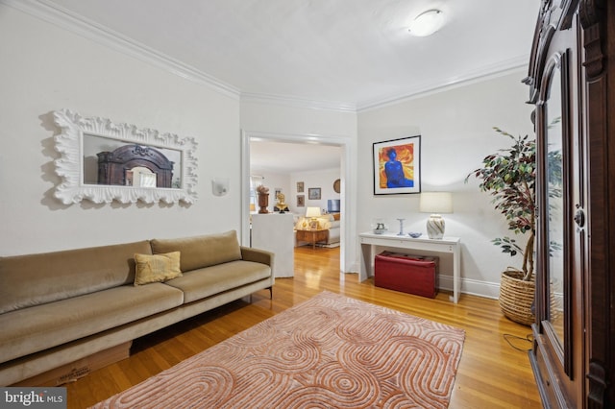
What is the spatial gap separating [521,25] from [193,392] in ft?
12.9

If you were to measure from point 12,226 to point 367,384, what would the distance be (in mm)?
2880

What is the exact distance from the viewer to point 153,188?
8.86 ft

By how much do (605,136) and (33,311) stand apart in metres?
2.98

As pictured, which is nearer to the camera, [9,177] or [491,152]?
[9,177]

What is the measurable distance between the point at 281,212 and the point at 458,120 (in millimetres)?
2853

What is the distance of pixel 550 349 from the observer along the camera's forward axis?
49.9 inches

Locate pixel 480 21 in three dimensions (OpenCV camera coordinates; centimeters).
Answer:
(154, -163, 221)

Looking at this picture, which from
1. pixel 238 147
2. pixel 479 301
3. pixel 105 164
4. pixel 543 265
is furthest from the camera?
pixel 238 147

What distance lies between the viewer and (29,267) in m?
1.85

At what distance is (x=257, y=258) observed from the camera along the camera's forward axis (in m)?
3.12

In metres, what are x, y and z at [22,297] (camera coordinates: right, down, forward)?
(-2.01, 0.65, 1.75)

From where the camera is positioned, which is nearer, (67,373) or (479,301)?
(67,373)

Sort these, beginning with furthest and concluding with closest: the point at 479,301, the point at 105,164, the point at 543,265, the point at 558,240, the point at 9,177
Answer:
the point at 479,301, the point at 105,164, the point at 9,177, the point at 543,265, the point at 558,240

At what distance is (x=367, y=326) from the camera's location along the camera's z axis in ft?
7.70

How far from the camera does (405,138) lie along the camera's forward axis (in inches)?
143

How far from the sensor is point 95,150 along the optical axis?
2.32 meters

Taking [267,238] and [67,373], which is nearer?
[67,373]

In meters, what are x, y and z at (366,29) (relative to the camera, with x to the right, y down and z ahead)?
(0.55, -1.65, 2.33)

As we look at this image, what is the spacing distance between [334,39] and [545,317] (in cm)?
275

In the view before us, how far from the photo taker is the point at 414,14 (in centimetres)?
214

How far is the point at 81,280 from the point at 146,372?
941 millimetres

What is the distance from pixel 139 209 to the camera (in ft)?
8.64
